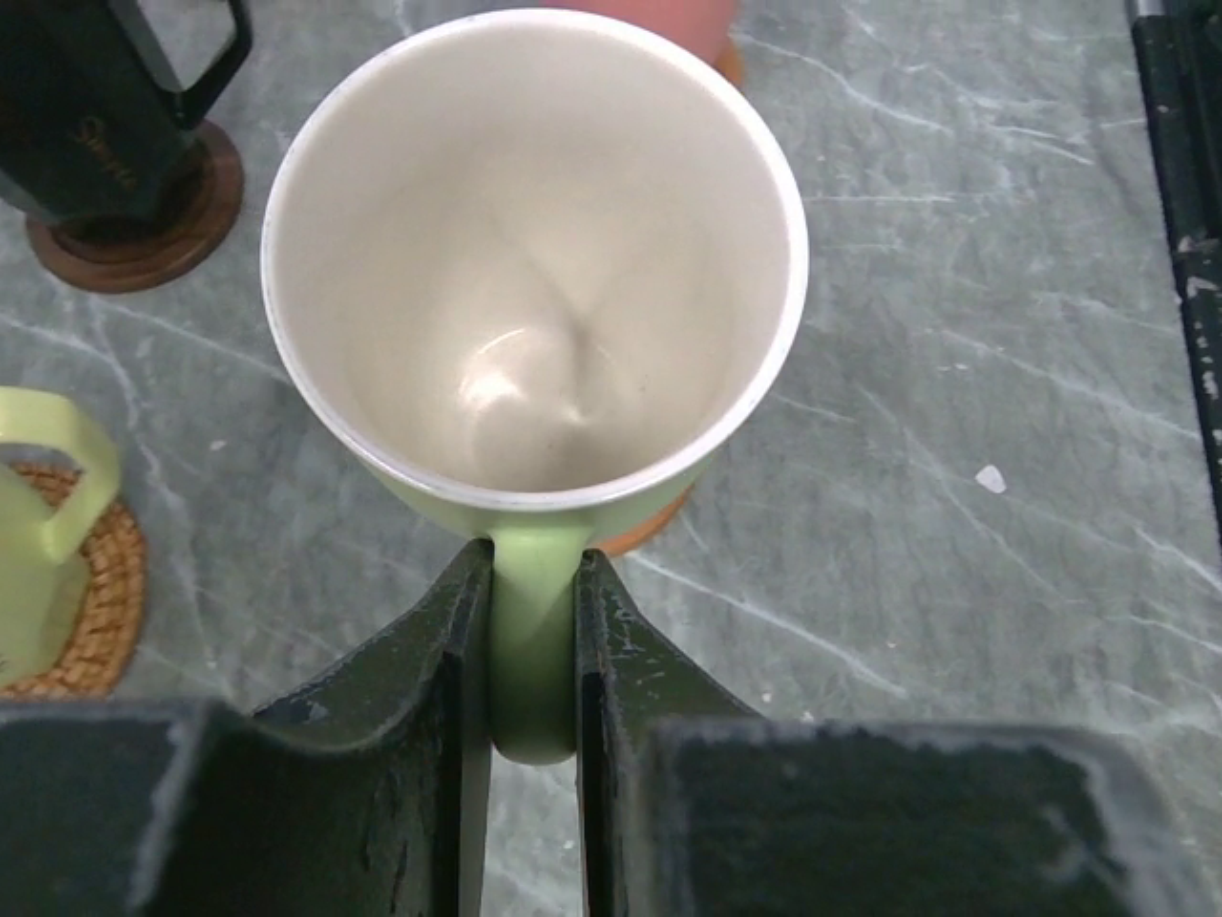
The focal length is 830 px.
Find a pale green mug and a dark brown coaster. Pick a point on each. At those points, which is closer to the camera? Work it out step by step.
Pale green mug: at (533, 228), depth ~ 16.6 cm
Dark brown coaster: at (128, 256), depth ~ 32.1 cm
Comparison: 16.6 < 32.1
Closer to the camera: pale green mug
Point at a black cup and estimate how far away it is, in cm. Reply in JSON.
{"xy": [33, 81], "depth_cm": 24.3}
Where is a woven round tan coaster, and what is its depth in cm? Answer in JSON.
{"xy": [96, 654], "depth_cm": 26.9}
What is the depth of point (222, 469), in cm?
29.6
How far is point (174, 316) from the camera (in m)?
0.320
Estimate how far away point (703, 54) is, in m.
0.304
